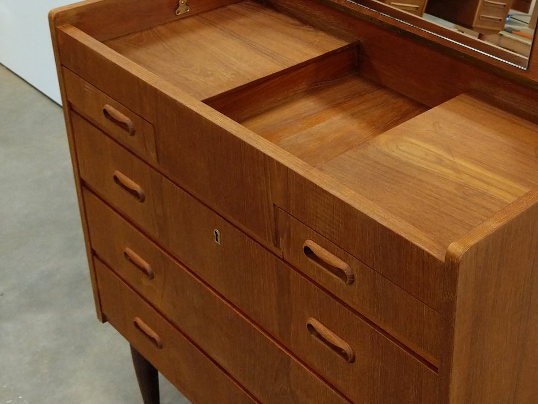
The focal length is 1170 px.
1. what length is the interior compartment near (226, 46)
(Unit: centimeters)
Approx. 39 cm
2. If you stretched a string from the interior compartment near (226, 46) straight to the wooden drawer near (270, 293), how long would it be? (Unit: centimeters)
Approx. 44 cm
